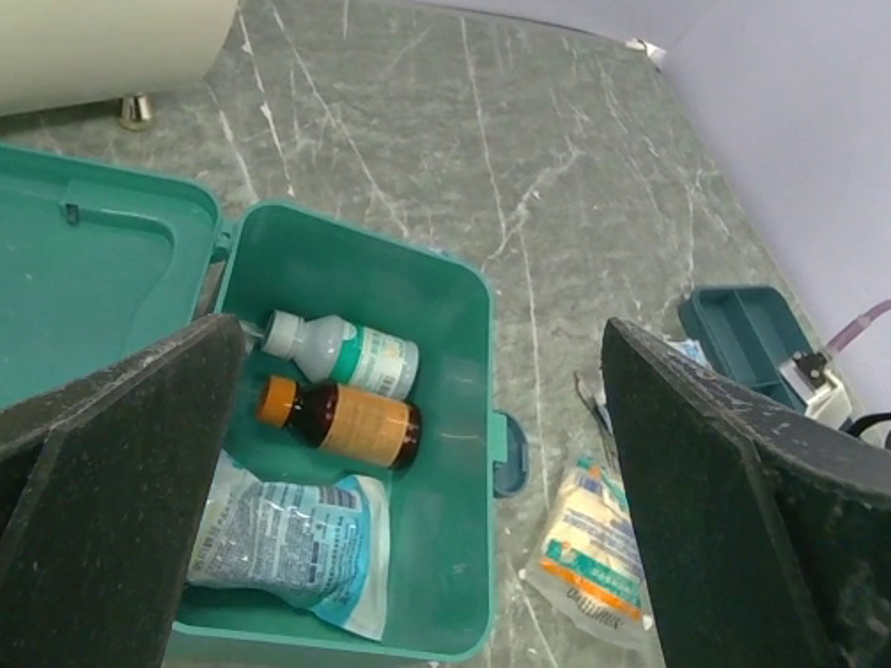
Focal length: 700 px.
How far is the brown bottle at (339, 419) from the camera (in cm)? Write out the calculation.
True size ~ 10.1 cm
Endpoints: (262, 397), (418, 442)
Size in the image = sqrt((418 - 262)**2 + (442 - 397)**2) = 162 px
Depth = focal length * true size / size in the image = 700 * 10.1 / 162 = 43.6 cm
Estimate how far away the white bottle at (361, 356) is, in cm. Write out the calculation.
True size ~ 10.0 cm
Endpoints: (266, 336), (416, 368)
Size in the image = sqrt((416 - 266)**2 + (368 - 336)**2) = 153 px
Depth = focal length * true size / size in the image = 700 * 10.0 / 153 = 45.8 cm
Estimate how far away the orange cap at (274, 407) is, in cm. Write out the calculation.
True size ~ 3.0 cm
Endpoints: (267, 424), (287, 377)
Size in the image = sqrt((287 - 267)**2 + (424 - 377)**2) = 51 px
Depth = focal length * true size / size in the image = 700 * 3.0 / 51 = 41.2 cm
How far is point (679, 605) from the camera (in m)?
0.099
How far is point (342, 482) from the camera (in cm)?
42.4
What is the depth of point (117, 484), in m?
0.098
